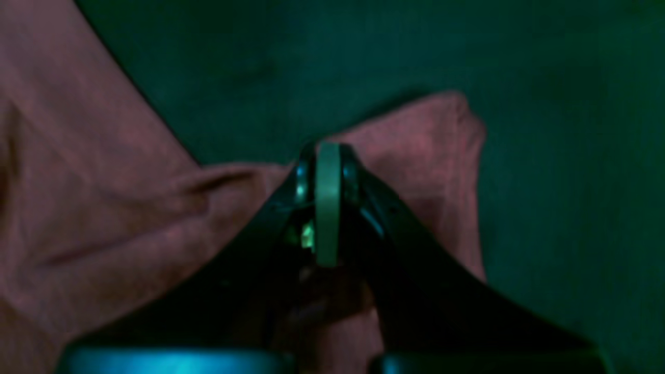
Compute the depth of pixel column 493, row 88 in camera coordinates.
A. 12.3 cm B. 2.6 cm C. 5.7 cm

A

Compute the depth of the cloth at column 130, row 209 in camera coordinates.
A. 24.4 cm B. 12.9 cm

B

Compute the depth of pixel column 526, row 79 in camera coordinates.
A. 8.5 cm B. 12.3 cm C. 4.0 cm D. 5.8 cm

B

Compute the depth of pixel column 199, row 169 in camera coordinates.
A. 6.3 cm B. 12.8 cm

B

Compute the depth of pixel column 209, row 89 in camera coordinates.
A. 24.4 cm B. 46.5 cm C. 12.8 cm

C

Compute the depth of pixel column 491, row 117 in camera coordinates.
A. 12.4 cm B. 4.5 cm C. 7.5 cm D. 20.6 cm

A

